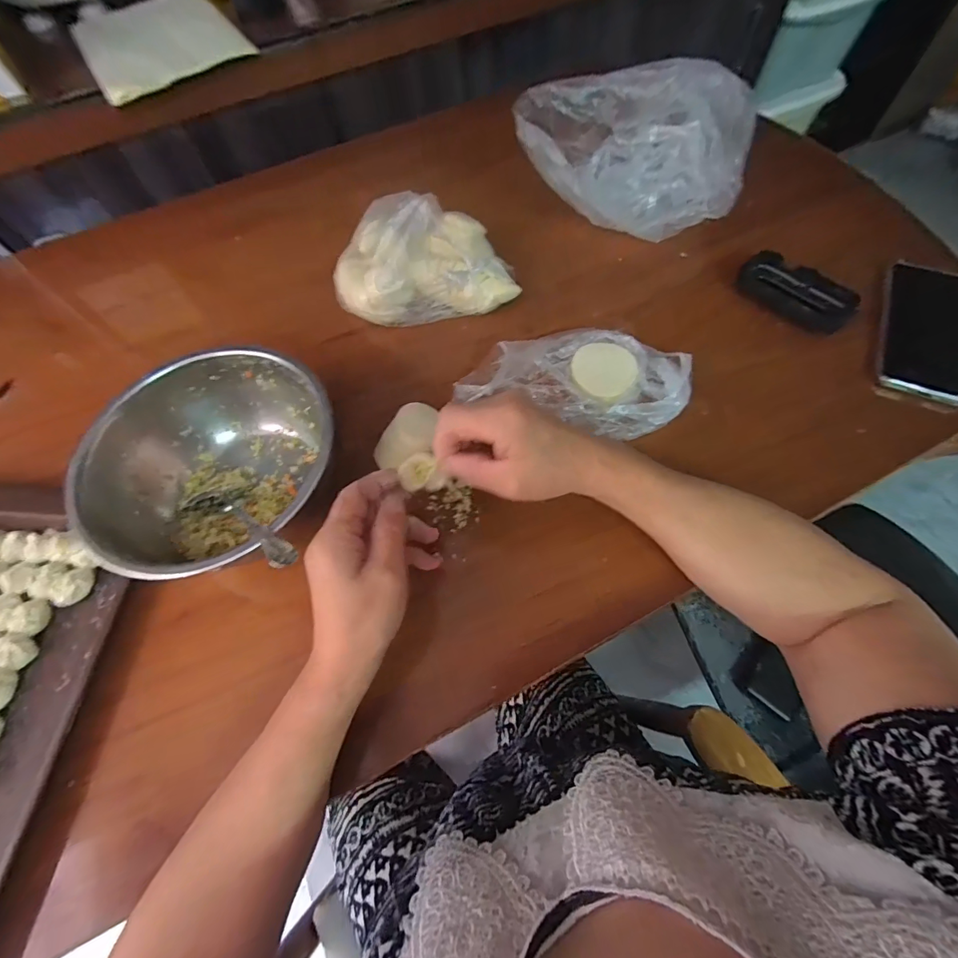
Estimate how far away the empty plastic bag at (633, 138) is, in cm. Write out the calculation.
Endpoints: (513, 119), (756, 119)
Actual size ≈ 25.9 cm
Size in pixels = 756 - 513 = 243 px
Focal length ≈ 440 px
Depth = focal length × actual size / size in pixels = 440 × 25.9 / 243 = 46.9 cm
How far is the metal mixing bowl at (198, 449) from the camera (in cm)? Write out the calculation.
Endpoints: (67, 468), (328, 466)
Actual size ≈ 20.9 cm
Size in pixels = √((328 - 67)² + (468 - 466)²) = 261 px
Depth = focal length × actual size / size in pixels = 440 × 20.9 / 261 = 35.2 cm
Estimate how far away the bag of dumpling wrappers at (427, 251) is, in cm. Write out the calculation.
Endpoints: (334, 288), (522, 289)
Actual size ≈ 19.1 cm
Size in pixels = √((522 - 334)² + (289 - 288)²) = 188 px
Depth = focal length × actual size / size in pixels = 440 × 19.1 / 188 = 44.7 cm
